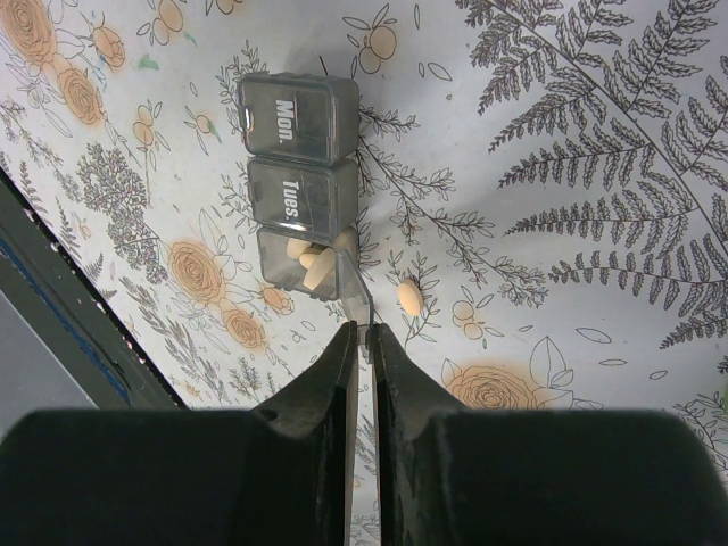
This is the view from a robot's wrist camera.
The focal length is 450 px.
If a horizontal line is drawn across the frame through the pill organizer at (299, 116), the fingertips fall below it.
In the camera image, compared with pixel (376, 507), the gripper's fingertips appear higher.
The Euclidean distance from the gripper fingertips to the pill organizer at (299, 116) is 7.7 centimetres.
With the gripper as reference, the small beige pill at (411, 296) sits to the right.
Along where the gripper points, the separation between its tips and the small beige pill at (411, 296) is 3.4 centimetres.
